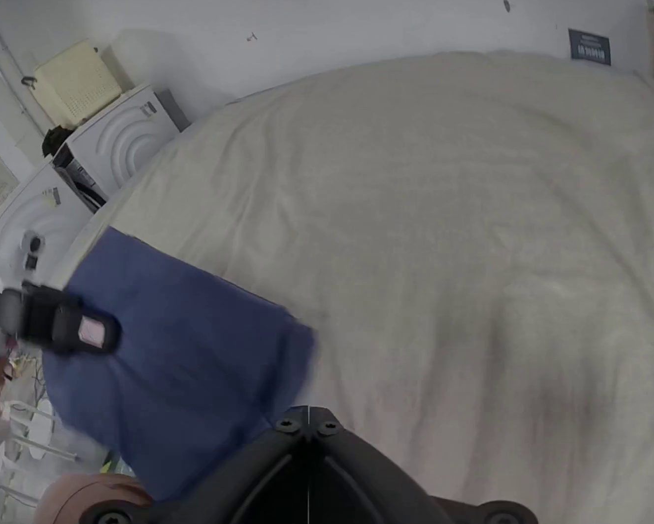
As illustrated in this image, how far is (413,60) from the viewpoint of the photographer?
2.405ft

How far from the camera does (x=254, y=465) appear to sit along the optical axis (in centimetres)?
5.9

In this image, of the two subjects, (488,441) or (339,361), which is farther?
(339,361)

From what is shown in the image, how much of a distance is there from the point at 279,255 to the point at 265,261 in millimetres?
17

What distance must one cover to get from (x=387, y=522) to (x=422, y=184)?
29.9cm

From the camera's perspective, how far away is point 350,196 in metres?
0.316

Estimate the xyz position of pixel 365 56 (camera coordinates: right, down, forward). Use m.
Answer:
(0.155, -0.777, 0.884)

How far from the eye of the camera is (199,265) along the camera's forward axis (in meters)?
0.329

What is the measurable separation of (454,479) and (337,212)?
0.264 meters

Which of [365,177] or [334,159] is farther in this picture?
[334,159]

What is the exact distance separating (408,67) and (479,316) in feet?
2.534

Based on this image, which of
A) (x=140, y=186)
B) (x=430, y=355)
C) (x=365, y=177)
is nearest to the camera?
(x=430, y=355)

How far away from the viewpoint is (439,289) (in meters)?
0.208

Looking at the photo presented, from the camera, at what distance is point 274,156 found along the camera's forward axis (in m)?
0.456

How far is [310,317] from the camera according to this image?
231mm

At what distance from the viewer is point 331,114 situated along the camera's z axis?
517 millimetres

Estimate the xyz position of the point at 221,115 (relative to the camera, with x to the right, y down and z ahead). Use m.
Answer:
(-0.402, -0.586, 0.967)

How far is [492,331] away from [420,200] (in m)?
0.153

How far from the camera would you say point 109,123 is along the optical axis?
917mm

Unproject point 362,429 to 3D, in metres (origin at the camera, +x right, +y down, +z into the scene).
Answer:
(0.025, 0.108, 0.161)

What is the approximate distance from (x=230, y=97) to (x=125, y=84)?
2.699ft

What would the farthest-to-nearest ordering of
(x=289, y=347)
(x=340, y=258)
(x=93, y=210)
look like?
(x=93, y=210), (x=340, y=258), (x=289, y=347)

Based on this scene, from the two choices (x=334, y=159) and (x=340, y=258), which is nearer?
(x=340, y=258)
